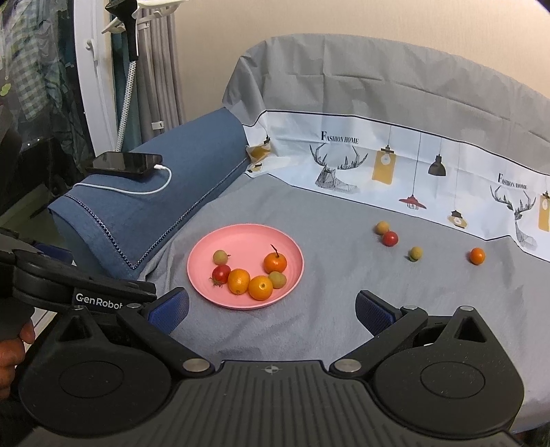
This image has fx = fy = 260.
How far off is the pink plate at (240,237) from whoever took this picture in cm? Tell me briefly.

Approximately 50.1cm.

How much is the distance from the pink plate at (240,237) to the small orange at (476,255) in cm? Tell me briefly.

51.3cm

Estimate how far the yellowish fruit at (382,227) lies from the blue cushion at (154,206) in the physical scene. (in cm) Answer in a sentence.

The distance is about 45.7cm.

How far is the greenish fruit at (415,253) from me, looking through this camera in cm? Tell me briefly.

Roughly 45.6cm.

From this vantage point, how far off is the black phone at (124,163) in cm? Tell me briefly.

Close to 41.9cm.

Compare the depth of the small orange at (476,255) and the surface at (259,356). Which is farther? Answer in a sentence.

The small orange at (476,255) is the farther one.

Please determine whether the red tomato at (220,274) is closer to the camera than the yellowish fruit at (382,227).

yep

If you measured straight from the red tomato at (220,274) to the black phone at (124,163) with a ruler, what would you get in cm? Tell me briefly.

Roughly 28.0cm.

